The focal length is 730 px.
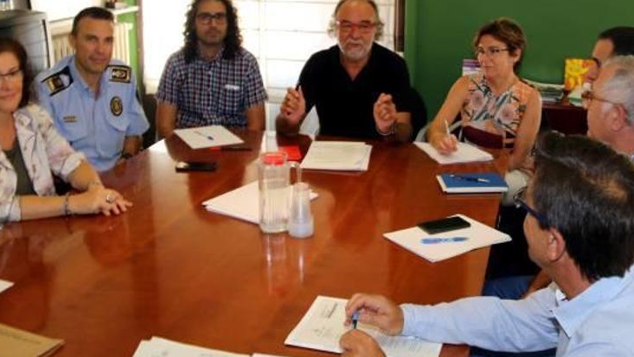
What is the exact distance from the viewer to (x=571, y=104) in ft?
12.9

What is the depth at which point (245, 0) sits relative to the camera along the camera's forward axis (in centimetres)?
465

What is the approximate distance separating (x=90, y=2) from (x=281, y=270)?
10.5 ft

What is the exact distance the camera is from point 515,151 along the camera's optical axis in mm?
2993

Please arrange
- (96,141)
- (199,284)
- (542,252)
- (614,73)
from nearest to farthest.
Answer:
(542,252) → (199,284) → (614,73) → (96,141)

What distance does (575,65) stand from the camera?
4173 mm

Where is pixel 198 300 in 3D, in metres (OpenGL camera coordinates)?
(-0.25, -0.26, -1.57)

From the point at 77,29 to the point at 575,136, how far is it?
2217 millimetres

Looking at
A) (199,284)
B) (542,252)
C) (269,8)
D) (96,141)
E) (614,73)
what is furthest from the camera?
(269,8)

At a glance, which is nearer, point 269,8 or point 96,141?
point 96,141

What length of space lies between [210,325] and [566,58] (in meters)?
3.37

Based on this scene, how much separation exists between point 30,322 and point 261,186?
720 mm

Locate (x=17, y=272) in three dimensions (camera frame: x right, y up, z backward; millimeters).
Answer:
(-697, -218, -1700)

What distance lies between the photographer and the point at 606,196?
1234 mm

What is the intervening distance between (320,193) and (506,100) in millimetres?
1213

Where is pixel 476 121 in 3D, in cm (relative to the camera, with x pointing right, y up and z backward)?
(70, 25, -317)

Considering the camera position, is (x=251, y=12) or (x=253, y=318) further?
(x=251, y=12)

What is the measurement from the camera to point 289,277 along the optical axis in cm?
170

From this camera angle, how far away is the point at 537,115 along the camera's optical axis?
3048mm

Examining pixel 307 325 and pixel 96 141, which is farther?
pixel 96 141

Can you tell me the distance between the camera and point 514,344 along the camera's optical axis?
1.57m

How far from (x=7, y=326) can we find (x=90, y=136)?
1.66 m

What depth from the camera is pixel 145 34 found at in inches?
193
